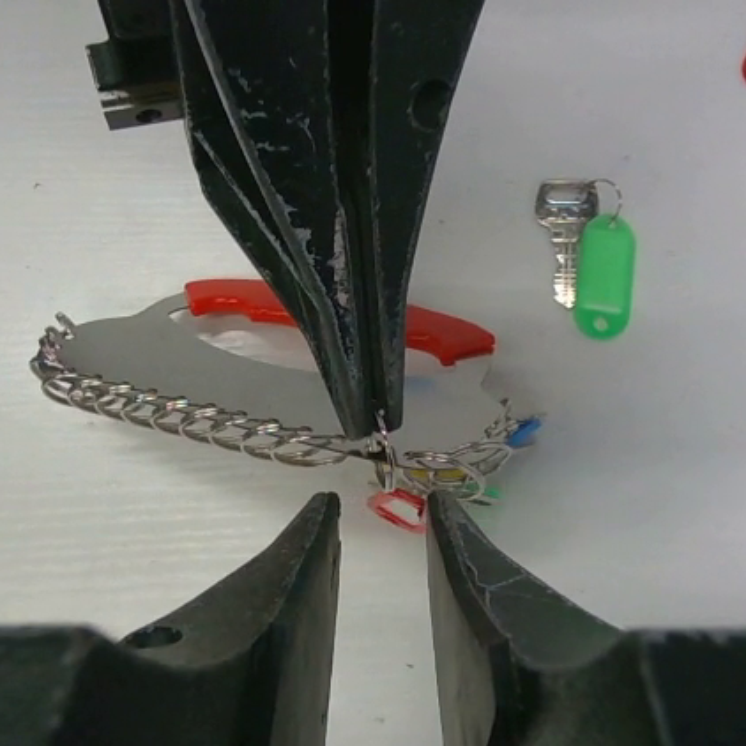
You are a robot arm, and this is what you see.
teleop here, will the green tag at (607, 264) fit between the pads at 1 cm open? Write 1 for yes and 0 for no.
0

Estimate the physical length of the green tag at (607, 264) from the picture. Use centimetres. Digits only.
4.8

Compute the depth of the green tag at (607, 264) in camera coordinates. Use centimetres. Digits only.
26.2

